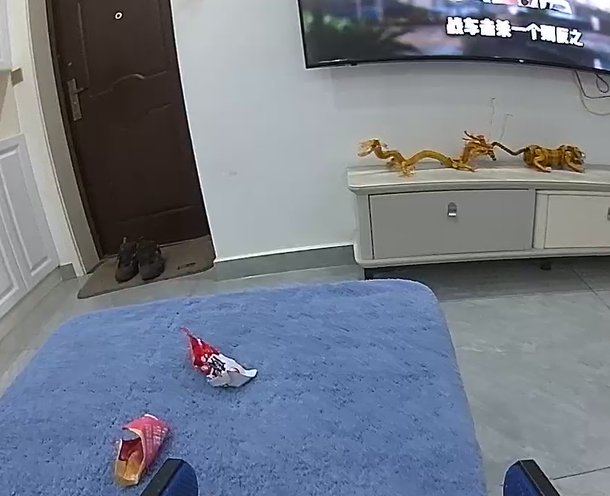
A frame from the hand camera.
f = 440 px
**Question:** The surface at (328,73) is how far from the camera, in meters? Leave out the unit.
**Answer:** 1.536

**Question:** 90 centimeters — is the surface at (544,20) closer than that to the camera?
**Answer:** No

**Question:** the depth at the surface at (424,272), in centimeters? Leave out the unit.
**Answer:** 165.5

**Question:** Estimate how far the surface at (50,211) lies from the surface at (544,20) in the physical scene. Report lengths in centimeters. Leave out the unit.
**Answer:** 250.7

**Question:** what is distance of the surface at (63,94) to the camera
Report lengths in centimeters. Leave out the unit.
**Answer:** 217.1

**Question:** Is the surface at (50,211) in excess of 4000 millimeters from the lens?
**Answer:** No

